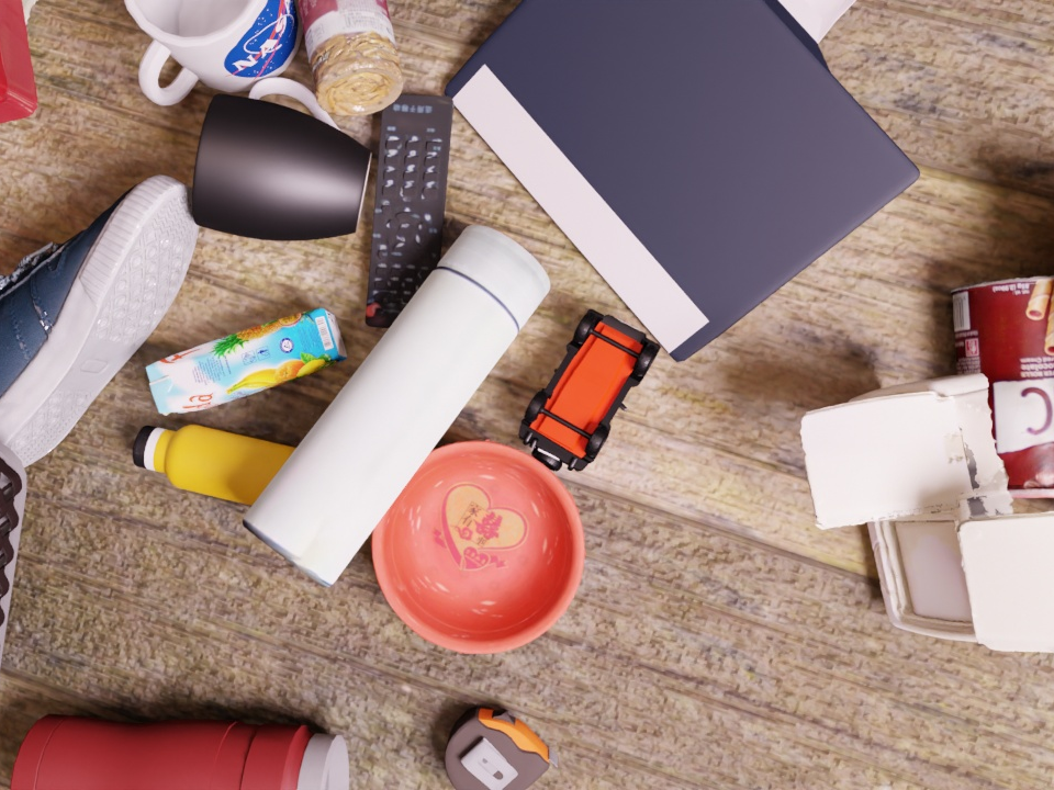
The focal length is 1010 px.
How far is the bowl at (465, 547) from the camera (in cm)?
63.3
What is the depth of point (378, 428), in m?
0.569
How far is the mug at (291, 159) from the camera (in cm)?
64.1
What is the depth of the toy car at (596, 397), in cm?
62.1
